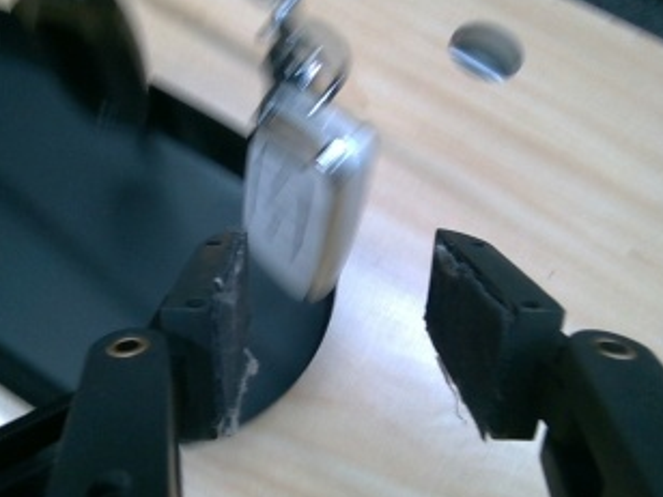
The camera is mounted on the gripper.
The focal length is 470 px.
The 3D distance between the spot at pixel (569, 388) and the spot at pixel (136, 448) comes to 5.8 centimetres.
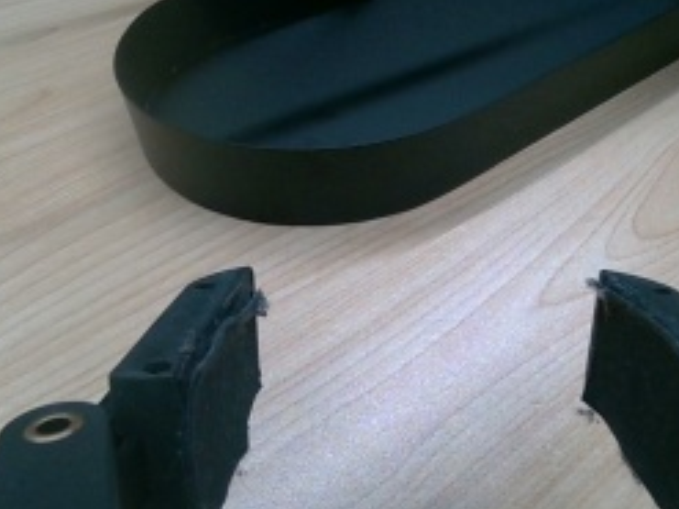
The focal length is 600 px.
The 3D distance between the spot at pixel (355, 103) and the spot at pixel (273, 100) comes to 3.5 centimetres.
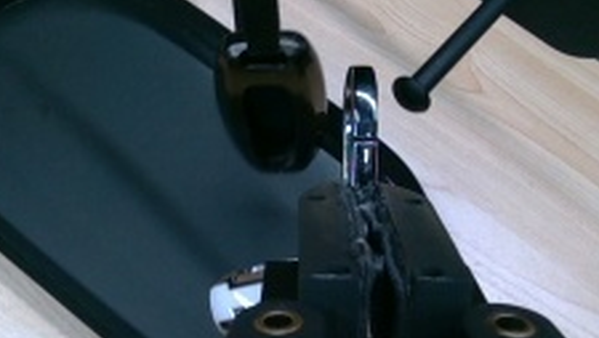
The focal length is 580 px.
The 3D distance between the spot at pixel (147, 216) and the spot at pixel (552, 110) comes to 23.3 centimetres.
